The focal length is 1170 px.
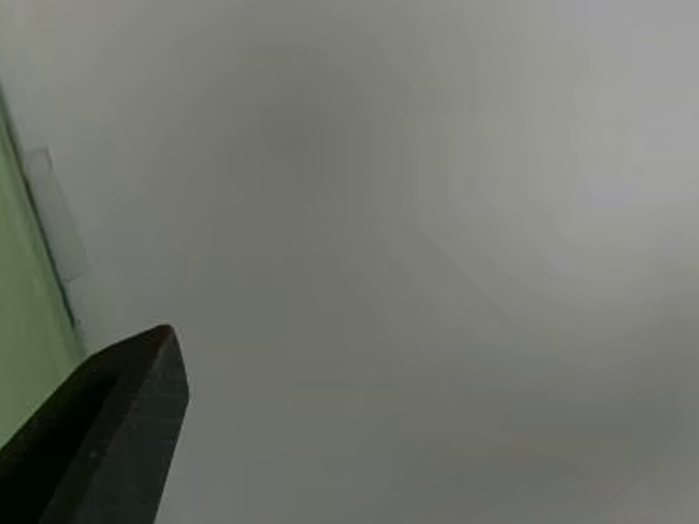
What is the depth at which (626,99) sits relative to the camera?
0.810 ft

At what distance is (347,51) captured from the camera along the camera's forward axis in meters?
0.268

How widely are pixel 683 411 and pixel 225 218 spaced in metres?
0.110

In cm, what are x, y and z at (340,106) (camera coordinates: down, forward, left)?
(-3.3, 26.7, 0.1)

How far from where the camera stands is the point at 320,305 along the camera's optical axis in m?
0.262

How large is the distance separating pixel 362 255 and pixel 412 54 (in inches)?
1.77

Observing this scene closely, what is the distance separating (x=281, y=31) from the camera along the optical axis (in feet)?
0.896

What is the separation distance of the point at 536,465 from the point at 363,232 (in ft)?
0.209

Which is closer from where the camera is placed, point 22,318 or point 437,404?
point 437,404

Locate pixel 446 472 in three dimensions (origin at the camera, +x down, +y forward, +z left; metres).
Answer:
(0.046, 0.249, -0.021)

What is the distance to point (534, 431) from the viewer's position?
0.800 feet

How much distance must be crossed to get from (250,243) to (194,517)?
0.063m

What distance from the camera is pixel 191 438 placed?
0.880 ft

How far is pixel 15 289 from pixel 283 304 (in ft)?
0.210

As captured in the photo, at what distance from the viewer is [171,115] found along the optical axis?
27.9 centimetres

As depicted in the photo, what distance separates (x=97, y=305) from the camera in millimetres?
278

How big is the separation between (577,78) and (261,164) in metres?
0.072

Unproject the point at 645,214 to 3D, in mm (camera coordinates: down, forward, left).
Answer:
(-10, 243, -63)

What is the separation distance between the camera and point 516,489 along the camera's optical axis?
244 mm
